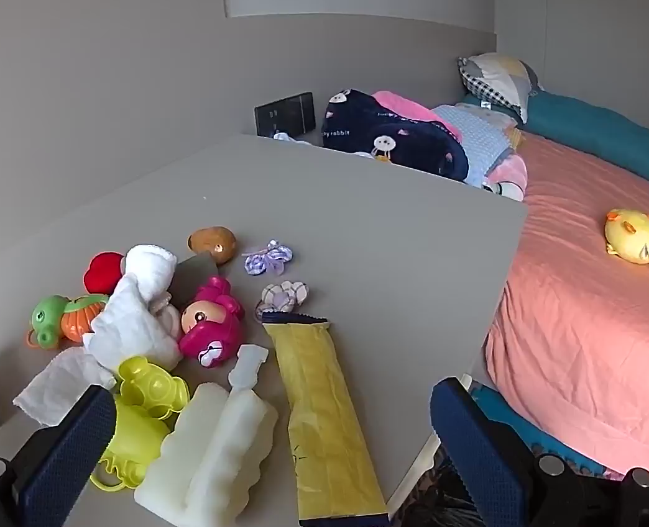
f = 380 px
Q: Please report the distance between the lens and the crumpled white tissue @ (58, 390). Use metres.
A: 0.166 metres.
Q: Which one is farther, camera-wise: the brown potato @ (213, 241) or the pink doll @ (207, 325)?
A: The brown potato.
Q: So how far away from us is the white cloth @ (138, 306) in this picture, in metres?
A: 0.209 metres.
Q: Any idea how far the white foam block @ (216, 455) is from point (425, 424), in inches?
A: 4.8 inches.
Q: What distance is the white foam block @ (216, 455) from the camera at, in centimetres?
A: 16.0 centimetres.
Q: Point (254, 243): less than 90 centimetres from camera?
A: Yes.
